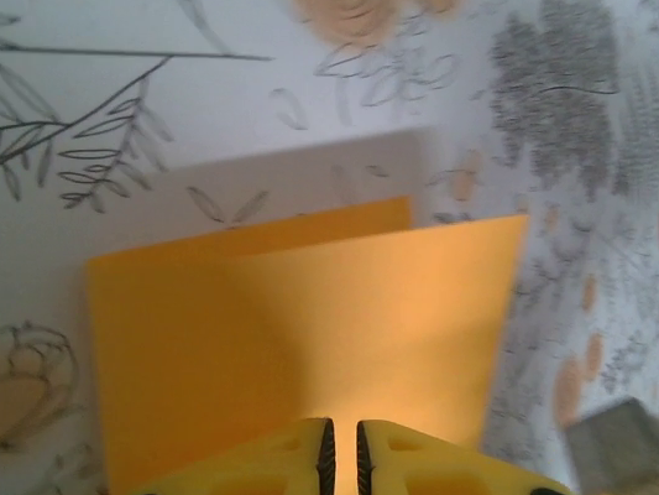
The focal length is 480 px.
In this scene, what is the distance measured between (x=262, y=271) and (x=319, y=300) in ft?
0.053

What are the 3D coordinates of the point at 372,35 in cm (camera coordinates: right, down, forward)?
(1.2, -5.7, 13.0)

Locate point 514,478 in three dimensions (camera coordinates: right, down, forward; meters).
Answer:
(0.026, 0.032, 0.065)

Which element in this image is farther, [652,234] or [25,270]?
[652,234]

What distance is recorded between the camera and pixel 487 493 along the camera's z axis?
0.211 ft

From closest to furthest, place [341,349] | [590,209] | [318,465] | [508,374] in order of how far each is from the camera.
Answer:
[318,465]
[341,349]
[508,374]
[590,209]

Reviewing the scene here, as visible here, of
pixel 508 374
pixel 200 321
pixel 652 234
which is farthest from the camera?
pixel 652 234

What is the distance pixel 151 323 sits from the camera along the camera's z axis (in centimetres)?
8.7

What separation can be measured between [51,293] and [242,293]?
0.113ft

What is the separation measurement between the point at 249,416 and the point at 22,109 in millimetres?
69

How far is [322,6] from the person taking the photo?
11.7 cm

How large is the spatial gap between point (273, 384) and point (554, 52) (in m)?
0.195

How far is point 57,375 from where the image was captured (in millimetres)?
78

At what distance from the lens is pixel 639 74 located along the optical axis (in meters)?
0.308

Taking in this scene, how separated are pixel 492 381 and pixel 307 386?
10.1 cm

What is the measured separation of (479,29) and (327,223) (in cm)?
10.0

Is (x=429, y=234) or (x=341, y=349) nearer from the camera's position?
(x=341, y=349)

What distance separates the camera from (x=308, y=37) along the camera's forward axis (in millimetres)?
114

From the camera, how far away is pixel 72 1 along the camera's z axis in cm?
7.9

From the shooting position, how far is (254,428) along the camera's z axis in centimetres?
10.1

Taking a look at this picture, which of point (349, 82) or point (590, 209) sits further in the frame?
point (590, 209)

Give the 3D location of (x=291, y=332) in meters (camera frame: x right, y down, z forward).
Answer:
(-0.008, 0.019, 0.106)

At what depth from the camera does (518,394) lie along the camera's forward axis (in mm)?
198
